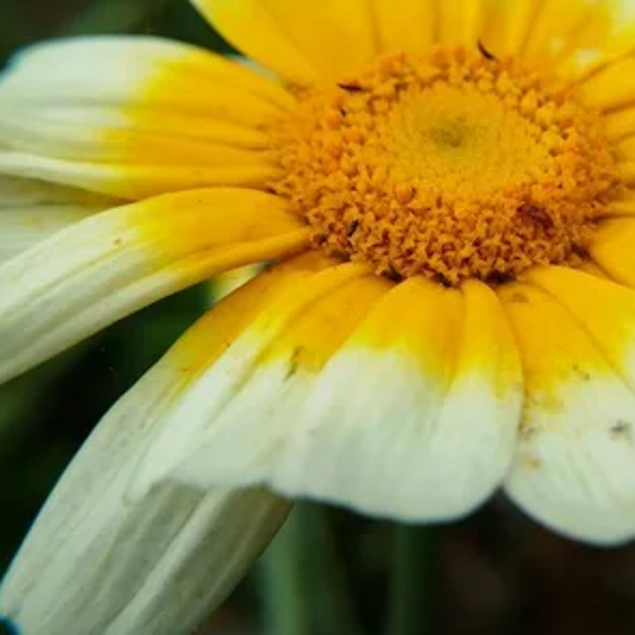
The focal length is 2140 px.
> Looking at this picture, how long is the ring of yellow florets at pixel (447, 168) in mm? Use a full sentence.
Tip to tip, the ring of yellow florets at pixel (447, 168) measures about 17 mm.
